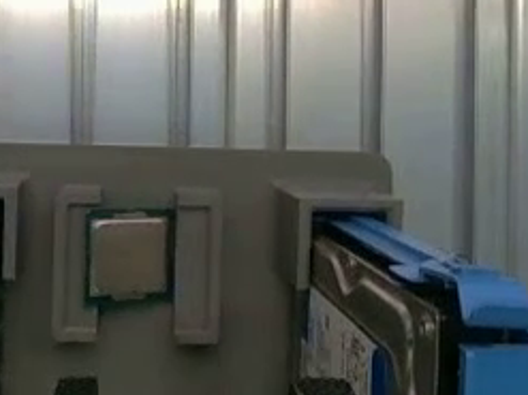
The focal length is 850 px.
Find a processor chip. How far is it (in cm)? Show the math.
Position in the image: (129, 255)
Endpoints: (128, 214), (128, 299)
Size in the image = 299 − 214 = 85 px
Physical size ≈ 3.3 cm
Depth = focal length × physical size / size in the image = 850 × 3.3 / 85 = 33.0 cm
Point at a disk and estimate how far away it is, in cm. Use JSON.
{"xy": [390, 349], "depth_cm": 22.2}
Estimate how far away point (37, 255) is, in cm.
33.6
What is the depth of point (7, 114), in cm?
34.6
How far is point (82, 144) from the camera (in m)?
0.340
